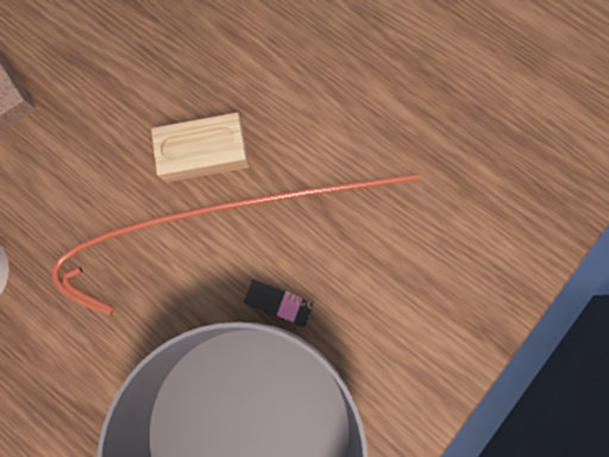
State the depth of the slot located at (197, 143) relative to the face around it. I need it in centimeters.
0.5
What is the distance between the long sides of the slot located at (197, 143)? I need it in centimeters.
2.0
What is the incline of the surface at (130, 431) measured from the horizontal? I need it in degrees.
86
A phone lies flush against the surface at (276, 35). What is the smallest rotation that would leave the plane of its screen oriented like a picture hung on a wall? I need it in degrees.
90
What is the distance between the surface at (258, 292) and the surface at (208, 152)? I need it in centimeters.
12.1
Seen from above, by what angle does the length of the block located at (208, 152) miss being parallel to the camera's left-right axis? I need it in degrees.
10
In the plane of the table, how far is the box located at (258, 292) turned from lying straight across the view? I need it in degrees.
21
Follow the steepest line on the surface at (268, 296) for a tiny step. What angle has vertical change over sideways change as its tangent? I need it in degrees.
0
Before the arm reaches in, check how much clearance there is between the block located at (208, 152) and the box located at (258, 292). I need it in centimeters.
9.5
